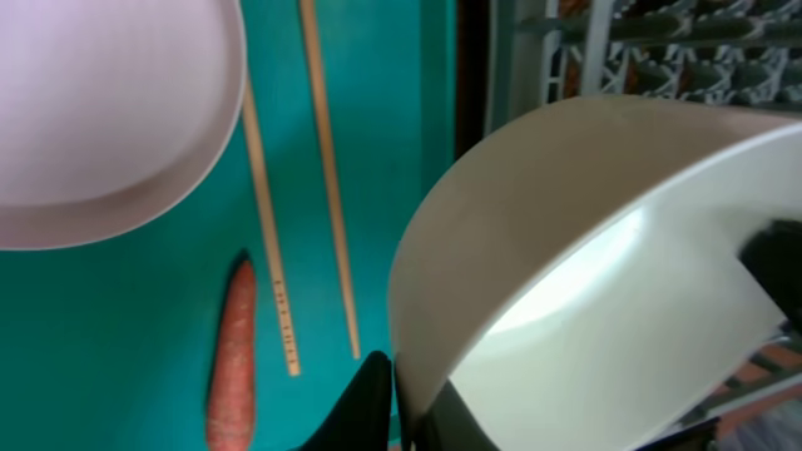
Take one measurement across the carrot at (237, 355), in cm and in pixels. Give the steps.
Real span ≈ 2.1 cm
Edge pixels: (215, 354), (253, 357)
Span in pixels = √((253 − 215)² + (357 − 354)²) = 38 px
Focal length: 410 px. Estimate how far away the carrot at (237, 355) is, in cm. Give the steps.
Distance from the camera = focal length × real span ÷ span in pixels = 410 × 2.1 ÷ 38 = 22.7 cm
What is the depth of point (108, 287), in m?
0.219
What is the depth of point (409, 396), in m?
0.075
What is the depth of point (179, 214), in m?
0.219
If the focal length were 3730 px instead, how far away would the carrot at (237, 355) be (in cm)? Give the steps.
Distance from the camera = focal length × real span ÷ span in pixels = 3730 × 2.1 ÷ 38 = 206.1 cm
